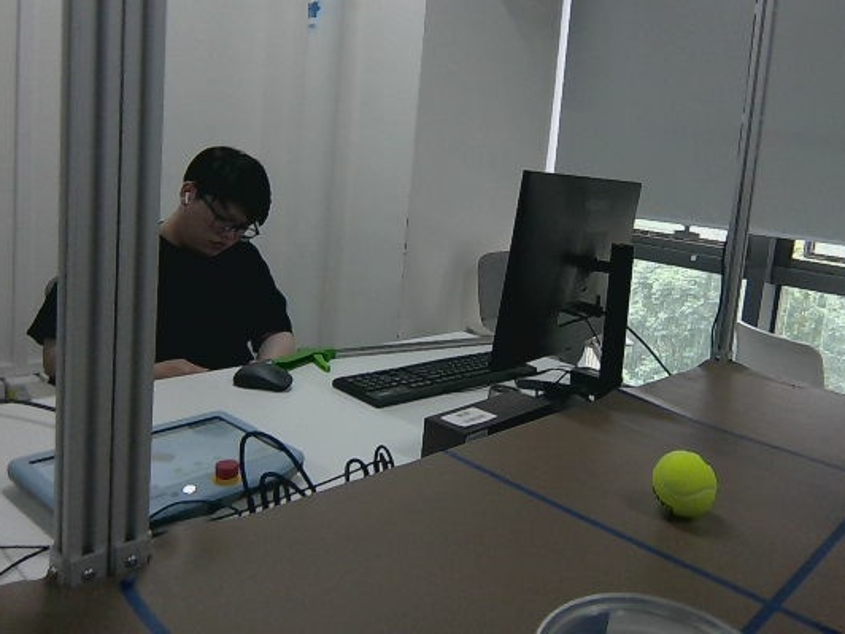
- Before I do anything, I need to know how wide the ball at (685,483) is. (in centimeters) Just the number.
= 7
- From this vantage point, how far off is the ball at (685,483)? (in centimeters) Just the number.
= 77
